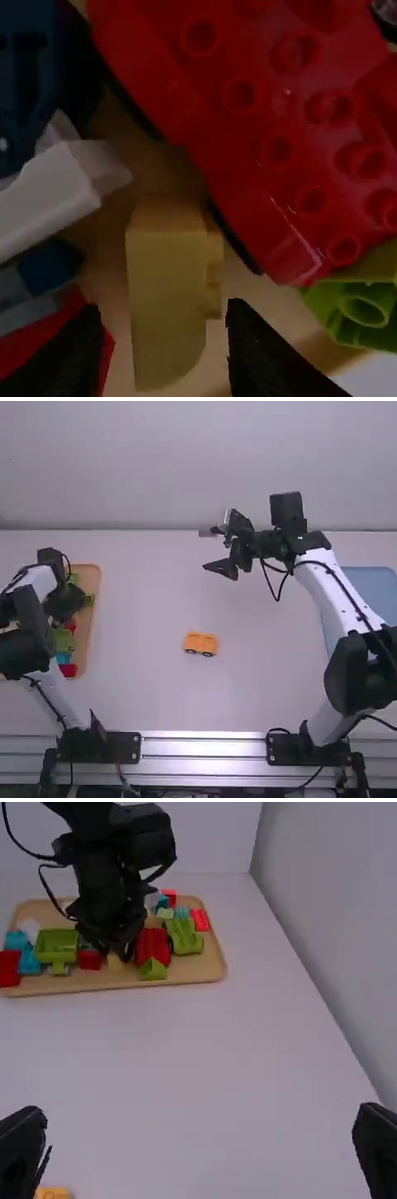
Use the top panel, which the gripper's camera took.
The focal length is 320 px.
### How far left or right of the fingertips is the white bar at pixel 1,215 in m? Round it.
0.04 m to the left

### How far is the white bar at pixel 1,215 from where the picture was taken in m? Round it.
0.07 m

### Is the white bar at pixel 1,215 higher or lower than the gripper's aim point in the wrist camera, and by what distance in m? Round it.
0.04 m up

